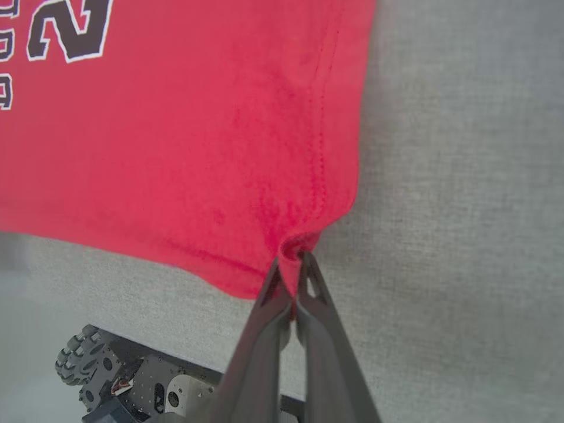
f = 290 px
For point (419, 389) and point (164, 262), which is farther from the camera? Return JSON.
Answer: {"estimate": "point (164, 262)"}
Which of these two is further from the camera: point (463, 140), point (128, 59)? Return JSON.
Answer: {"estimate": "point (128, 59)"}
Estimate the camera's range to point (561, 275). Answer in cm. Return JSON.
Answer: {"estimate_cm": 9.1}
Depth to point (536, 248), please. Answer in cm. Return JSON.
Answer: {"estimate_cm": 9.4}
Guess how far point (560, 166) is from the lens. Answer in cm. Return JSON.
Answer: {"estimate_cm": 8.8}
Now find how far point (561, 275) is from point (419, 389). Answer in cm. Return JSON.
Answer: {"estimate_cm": 6.6}
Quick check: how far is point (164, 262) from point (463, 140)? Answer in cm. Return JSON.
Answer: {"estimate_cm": 14.7}
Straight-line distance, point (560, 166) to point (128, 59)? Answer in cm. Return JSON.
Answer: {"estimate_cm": 19.3}
